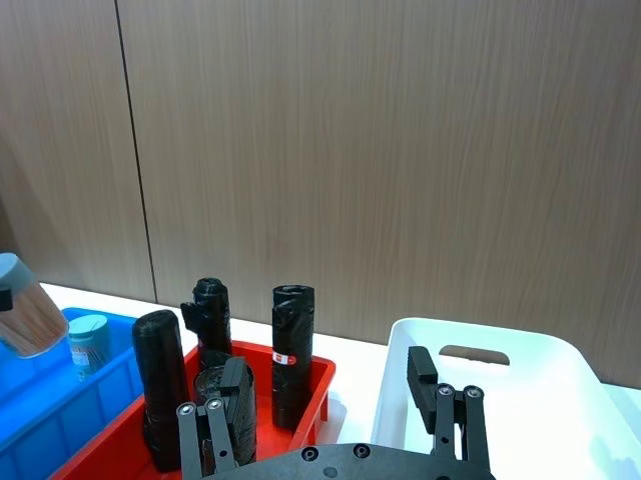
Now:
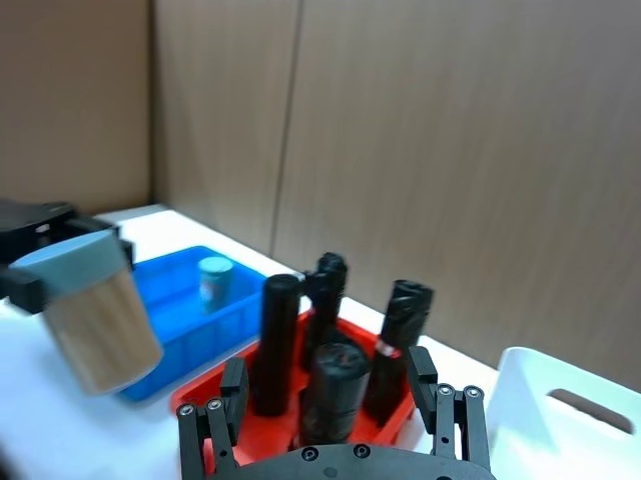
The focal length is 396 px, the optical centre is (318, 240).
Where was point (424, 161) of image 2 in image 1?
[282, 169]
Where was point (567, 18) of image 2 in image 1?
[368, 21]
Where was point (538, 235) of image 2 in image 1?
[397, 214]
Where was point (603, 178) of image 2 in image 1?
[433, 152]
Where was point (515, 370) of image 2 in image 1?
[404, 340]
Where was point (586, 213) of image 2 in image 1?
[429, 185]
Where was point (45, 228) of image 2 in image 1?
out of view
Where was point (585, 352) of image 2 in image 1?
[462, 307]
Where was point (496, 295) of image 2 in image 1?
[378, 278]
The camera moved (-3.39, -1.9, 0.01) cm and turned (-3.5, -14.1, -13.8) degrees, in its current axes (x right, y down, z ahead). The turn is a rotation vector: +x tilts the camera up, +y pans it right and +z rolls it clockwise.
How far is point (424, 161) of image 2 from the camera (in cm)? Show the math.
In image 1: (282, 169)
Lens distortion: small
Without the rotation = (282, 169) rotated by (3.5, 14.1, 13.8) degrees = (401, 148)
Parallax in x = 401 - 424 = -23 px
Pixels from centre = 401 - 318 = 83 px
Depth = (focal length · move right - pixels from centre · move ahead) / parallax = (396 · (-3.39) - 83 · 0.01) / (-23) = (-1342.44 - 0.83) / (-23) = -1343.27 / (-23) = 58.4 cm
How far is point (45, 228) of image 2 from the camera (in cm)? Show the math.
In image 1: out of view, so can't triangulate
Depth ≈ 23.5 cm
